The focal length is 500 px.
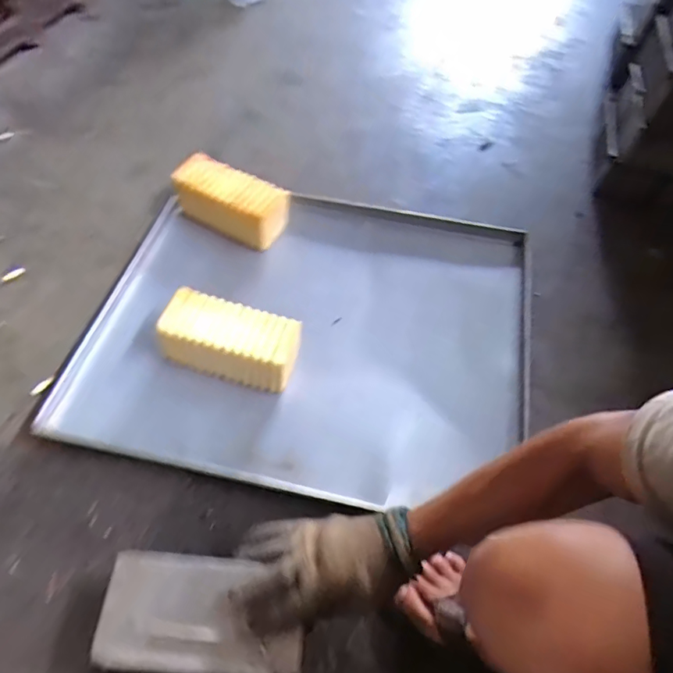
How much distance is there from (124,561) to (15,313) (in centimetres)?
47.8

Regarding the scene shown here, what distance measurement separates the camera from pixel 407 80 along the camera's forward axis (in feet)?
4.001

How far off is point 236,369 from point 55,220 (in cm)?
47.3

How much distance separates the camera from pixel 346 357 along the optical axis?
0.765 metres

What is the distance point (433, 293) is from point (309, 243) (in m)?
0.235

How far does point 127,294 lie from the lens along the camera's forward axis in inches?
31.16

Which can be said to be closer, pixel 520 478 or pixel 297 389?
pixel 520 478

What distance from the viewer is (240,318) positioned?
0.714 meters

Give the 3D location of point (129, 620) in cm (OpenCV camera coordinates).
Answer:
(-20.6, 28.3, 50.0)

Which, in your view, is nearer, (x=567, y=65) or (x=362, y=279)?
(x=362, y=279)

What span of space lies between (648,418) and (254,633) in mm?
403

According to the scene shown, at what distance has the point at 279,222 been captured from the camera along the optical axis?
0.875 m

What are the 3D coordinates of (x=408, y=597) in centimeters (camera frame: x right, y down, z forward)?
(8.4, 30.5, 58.5)

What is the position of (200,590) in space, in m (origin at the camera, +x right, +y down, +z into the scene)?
(-0.140, 0.260, 0.513)

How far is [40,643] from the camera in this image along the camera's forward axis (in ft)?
1.845

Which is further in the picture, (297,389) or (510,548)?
(297,389)

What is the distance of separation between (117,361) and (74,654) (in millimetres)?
356

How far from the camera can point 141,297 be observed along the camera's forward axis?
789 millimetres

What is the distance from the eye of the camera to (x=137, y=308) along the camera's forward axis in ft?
2.540

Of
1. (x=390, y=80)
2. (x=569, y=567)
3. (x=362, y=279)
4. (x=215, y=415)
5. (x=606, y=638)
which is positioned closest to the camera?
(x=606, y=638)

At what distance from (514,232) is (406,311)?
276 mm

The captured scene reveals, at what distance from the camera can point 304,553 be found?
1.659 feet

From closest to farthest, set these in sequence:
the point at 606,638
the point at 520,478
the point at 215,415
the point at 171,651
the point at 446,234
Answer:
the point at 606,638
the point at 520,478
the point at 171,651
the point at 215,415
the point at 446,234
